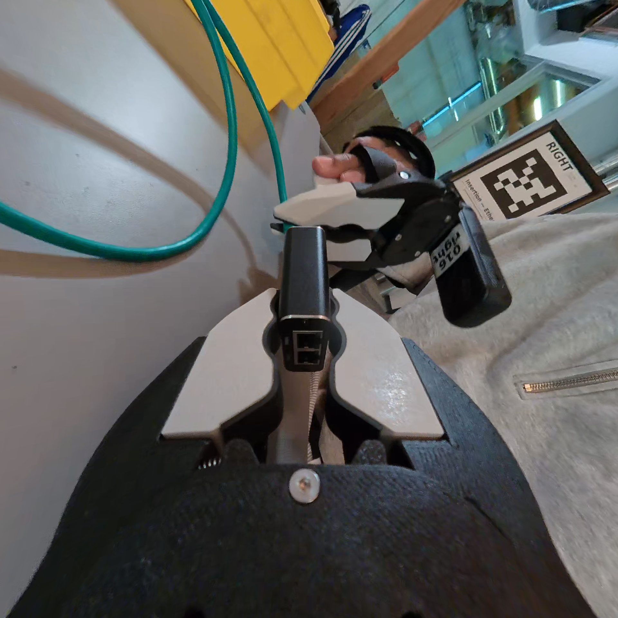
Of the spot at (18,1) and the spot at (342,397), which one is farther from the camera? spot at (18,1)
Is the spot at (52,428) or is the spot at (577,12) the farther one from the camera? spot at (577,12)
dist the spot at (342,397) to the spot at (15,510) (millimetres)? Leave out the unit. 92
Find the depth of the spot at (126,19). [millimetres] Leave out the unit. 182
